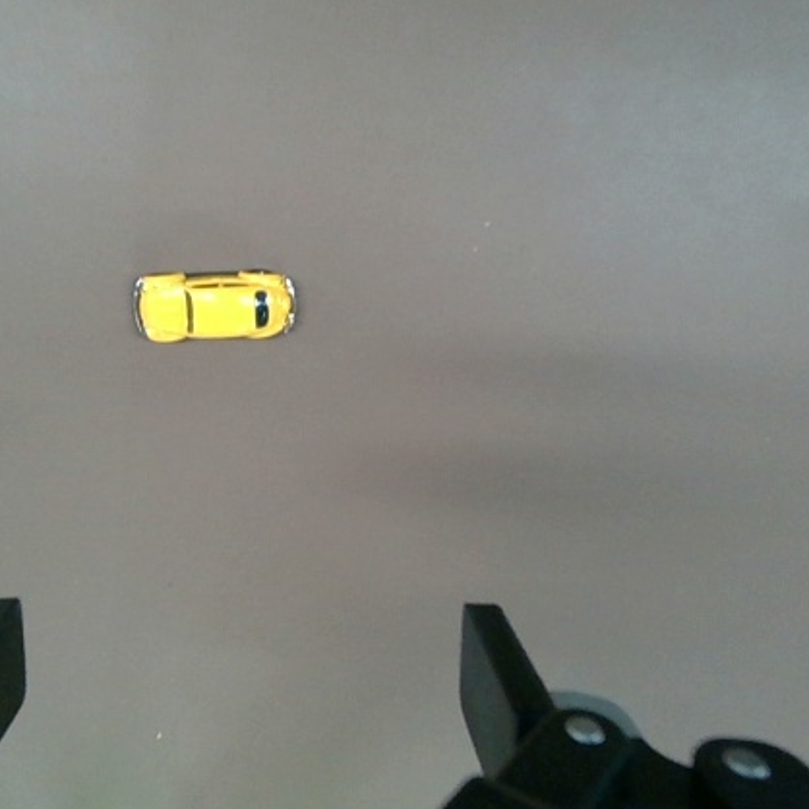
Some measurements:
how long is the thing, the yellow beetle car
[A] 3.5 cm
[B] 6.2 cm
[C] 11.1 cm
[C] 11.1 cm
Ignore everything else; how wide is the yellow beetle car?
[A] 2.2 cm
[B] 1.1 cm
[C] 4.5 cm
[C] 4.5 cm
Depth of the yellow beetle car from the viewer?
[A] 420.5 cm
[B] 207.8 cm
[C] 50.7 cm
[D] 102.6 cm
[C] 50.7 cm
